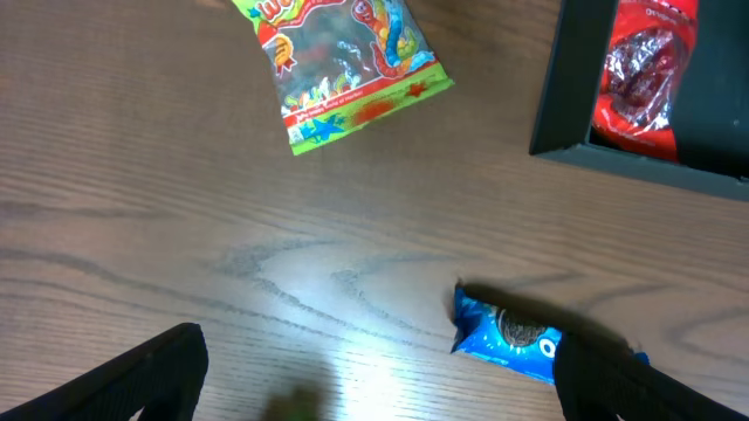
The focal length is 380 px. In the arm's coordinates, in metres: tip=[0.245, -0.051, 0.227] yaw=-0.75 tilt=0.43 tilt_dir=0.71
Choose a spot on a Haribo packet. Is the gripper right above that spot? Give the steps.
Haribo packet: pixel (357, 68)
Spot straight below the gripper: (361, 240)
Gap right in the picture: about -0.005 m
Gap up in the picture: about 0.137 m
Picture right, in the arm's axes = (cos(yaw), sin(yaw)) = (cos(-0.75), sin(-0.75)) = (0.732, -0.682)
Picture up, in the arm's axes = (-sin(yaw), cos(yaw)) = (0.682, 0.732)
Move = gap right * picture right + gap up * picture up = -0.005 * (0.732, -0.682) + 0.137 * (0.682, 0.732) = (0.090, 0.104) m
New position = tip + move = (0.245, -0.051) + (0.090, 0.104) = (0.335, 0.053) m
Length of the move = sqrt(0.090^2 + 0.104^2) = 0.138 m
Lined up (within 0.02 m)? 0.138 >= 0.02, so no
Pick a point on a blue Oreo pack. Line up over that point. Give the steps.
Blue Oreo pack: pixel (503, 338)
Spot straight below the gripper: (361, 240)
Gap right in the picture: about 0.113 m
Gap up in the picture: about -0.073 m
Picture right, in the arm's axes = (cos(yaw), sin(yaw)) = (cos(-0.75), sin(-0.75)) = (0.732, -0.682)
Picture up, in the arm's axes = (-sin(yaw), cos(yaw)) = (0.682, 0.732)
Move = gap right * picture right + gap up * picture up = 0.113 * (0.732, -0.682) + (-0.073) * (0.682, 0.732) = (0.033, -0.131) m
New position = tip + move = (0.245, -0.051) + (0.033, -0.131) = (0.278, -0.182) m
Length of the move = sqrt(0.033^2 + (-0.131)^2) = 0.135 m
Lined up before moving (within 0.02 m)? 0.135 >= 0.02, so no
